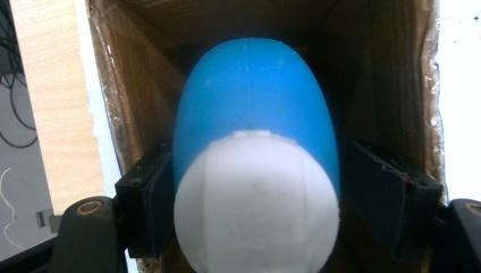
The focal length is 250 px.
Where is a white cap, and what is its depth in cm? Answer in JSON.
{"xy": [255, 209], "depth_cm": 6.1}
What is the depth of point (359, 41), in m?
0.106
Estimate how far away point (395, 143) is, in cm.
7.8
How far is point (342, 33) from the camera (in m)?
0.123
